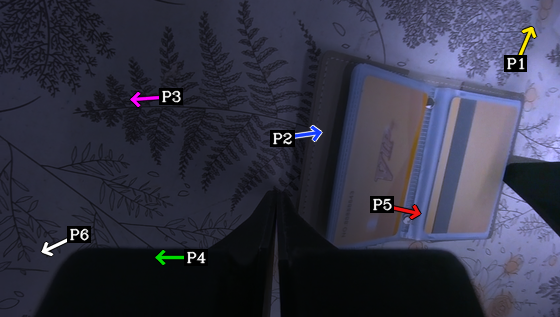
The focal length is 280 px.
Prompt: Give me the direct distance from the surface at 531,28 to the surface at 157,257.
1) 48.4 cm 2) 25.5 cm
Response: 2) 25.5 cm

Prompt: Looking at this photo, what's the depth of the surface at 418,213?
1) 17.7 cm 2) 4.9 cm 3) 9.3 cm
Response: 1) 17.7 cm

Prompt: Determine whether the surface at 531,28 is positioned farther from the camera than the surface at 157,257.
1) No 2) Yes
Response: 2) Yes

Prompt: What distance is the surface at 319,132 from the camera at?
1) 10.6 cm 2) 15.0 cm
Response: 2) 15.0 cm

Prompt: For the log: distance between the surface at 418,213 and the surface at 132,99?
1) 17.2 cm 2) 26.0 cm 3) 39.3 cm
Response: 1) 17.2 cm

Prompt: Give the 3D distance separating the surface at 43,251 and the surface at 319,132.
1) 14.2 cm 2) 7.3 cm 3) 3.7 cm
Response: 1) 14.2 cm

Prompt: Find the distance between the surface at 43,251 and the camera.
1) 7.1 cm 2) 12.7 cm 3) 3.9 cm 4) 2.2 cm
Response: 2) 12.7 cm

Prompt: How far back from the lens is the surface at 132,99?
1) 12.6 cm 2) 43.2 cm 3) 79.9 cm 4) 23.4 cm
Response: 1) 12.6 cm

